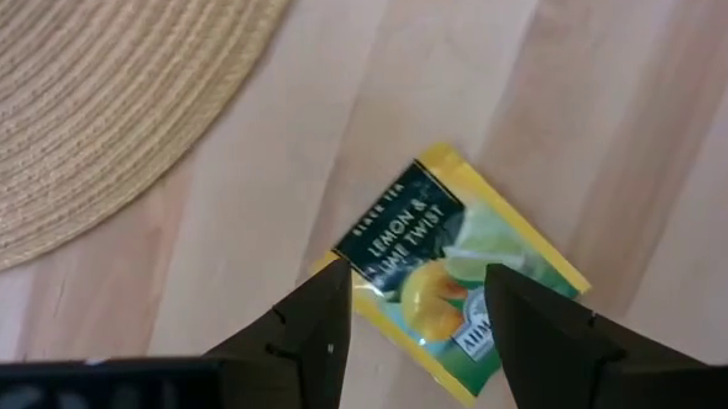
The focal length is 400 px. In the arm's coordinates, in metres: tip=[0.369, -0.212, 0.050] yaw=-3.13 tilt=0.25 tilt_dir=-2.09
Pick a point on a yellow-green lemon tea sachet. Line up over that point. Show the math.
Yellow-green lemon tea sachet: pixel (465, 261)
Going straight down, the gripper lands at: (404, 251)
Gap right in the image ~ 0.021 m
Gap up in the image ~ -0.004 m
Image right, in the arm's axes = (cos(yaw), sin(yaw)) = (cos(-3.13), sin(-3.13)) = (-1.000, -0.012)
Image up, in the arm's axes = (-sin(yaw), cos(yaw)) = (0.012, -1.000)
Move = gap right * image right + gap up * image up = 0.021 * (-1.000, -0.012) + (-0.004) * (0.012, -1.000) = (-0.021, 0.004) m
Goal = tip + move = (0.369, -0.212) + (-0.021, 0.004) = (0.348, -0.208) m
Distance to move = sqrt((-0.021)**2 + 0.004**2) = 0.021 m
Already lined up (within 0.02 m)? 0.021 >= 0.02, so no
